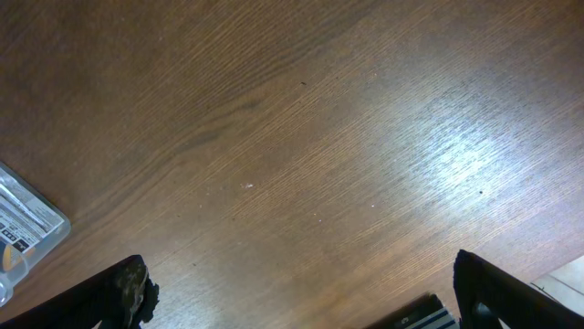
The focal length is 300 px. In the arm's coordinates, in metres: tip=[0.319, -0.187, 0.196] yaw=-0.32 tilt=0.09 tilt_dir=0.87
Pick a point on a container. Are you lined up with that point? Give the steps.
Container: pixel (35, 225)
Going straight down, the gripper lands at: (283, 128)
Gap right in the picture ~ -0.238 m
Gap up in the picture ~ -0.084 m
Picture right, in the arm's axes = (cos(yaw), sin(yaw)) = (cos(-0.32), sin(-0.32)) = (0.949, -0.315)
Picture up, in the arm's axes = (-sin(yaw), cos(yaw)) = (0.315, 0.949)
Move = gap right * picture right + gap up * picture up = -0.238 * (0.949, -0.315) + (-0.084) * (0.315, 0.949) = (-0.252, -0.005) m
Target = tip + move = (0.319, -0.187) + (-0.252, -0.005) = (0.067, -0.192) m
Length of the move = sqrt((-0.252)**2 + (-0.005)**2) = 0.252 m
Lined up (within 0.02 m)? 0.252 >= 0.02, so no
